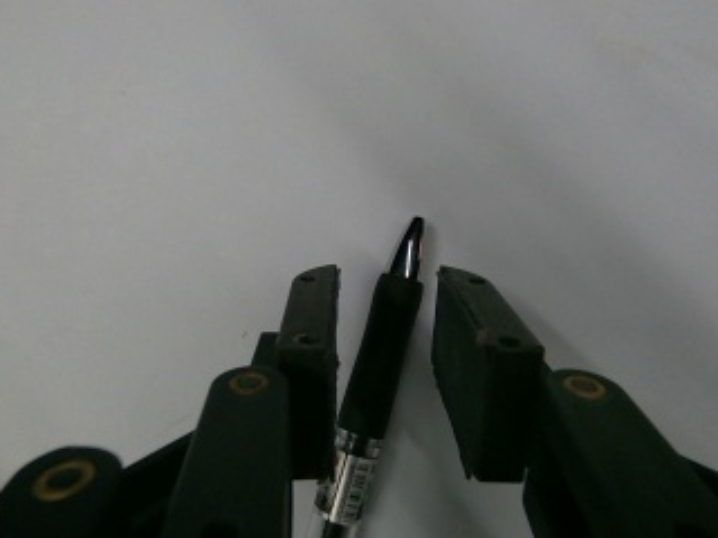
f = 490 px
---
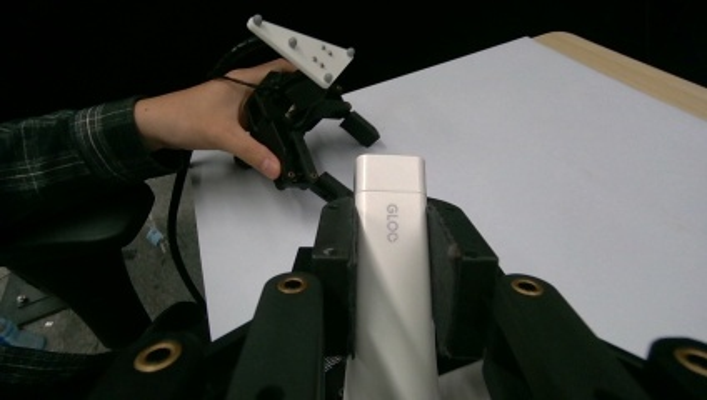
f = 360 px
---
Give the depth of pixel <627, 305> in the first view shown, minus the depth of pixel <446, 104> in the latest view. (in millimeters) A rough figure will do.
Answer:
-314
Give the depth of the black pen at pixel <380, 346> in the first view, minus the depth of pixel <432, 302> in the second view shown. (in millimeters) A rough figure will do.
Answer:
25
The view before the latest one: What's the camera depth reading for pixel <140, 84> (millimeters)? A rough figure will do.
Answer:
145
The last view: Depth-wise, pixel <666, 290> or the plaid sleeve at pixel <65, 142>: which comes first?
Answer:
pixel <666, 290>
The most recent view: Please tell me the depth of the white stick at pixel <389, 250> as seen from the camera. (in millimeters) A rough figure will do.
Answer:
95
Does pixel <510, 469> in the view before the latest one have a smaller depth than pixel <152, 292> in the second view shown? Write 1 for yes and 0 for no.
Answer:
1
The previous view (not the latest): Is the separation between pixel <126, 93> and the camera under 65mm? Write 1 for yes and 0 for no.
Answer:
0
